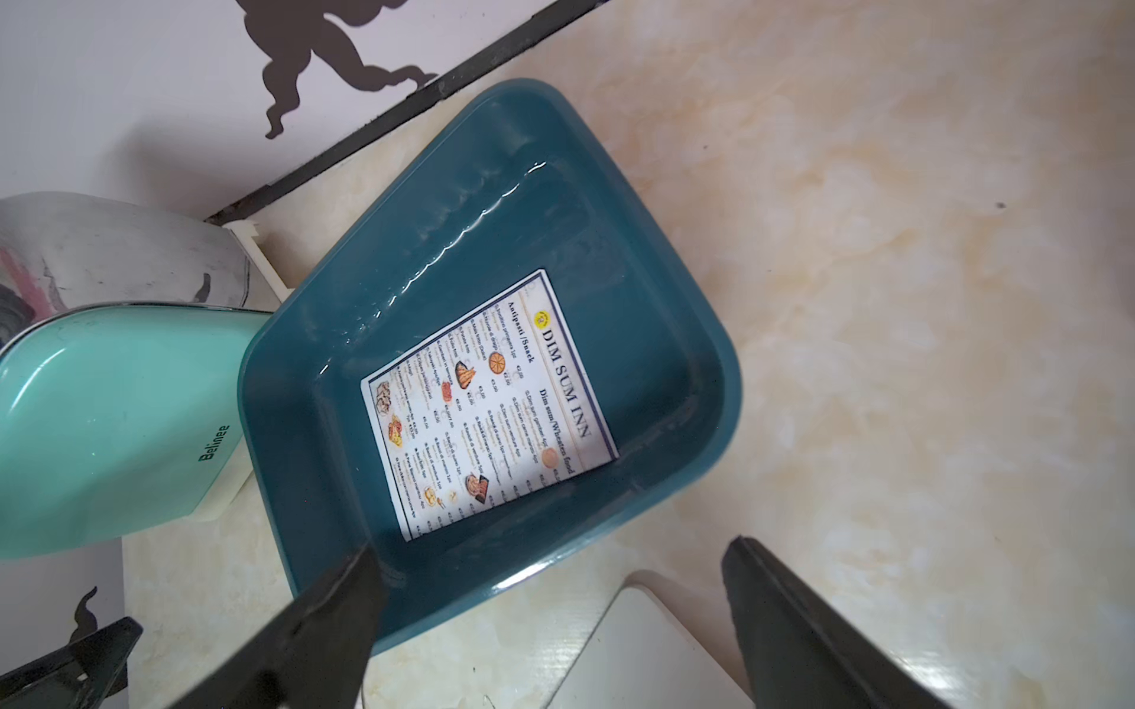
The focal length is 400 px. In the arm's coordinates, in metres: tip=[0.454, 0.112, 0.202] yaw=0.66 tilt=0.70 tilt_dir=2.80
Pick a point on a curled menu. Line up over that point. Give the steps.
Curled menu: at (482, 407)
Spot straight below the gripper: (670, 456)
Offset right in the image ≈ -0.143 m
Offset up in the image ≈ 0.026 m
Image right, in the arm's axes = (cos(yaw), sin(yaw)) = (cos(0.66), sin(0.66)) = (0.790, 0.613)
Image up, in the arm's axes = (-sin(yaw), cos(yaw)) = (-0.613, 0.790)
Move = offset right × image right + offset up × image up = -0.143 × (0.790, 0.613) + 0.026 × (-0.613, 0.790) = (-0.129, -0.067) m
New position = tip + move = (0.454, 0.112) + (-0.129, -0.067) = (0.325, 0.045) m
Distance to move = √((-0.129)² + (-0.067)²) = 0.145 m
Lined up before moving (within 0.02 m)? 0.145 ≥ 0.02, so no
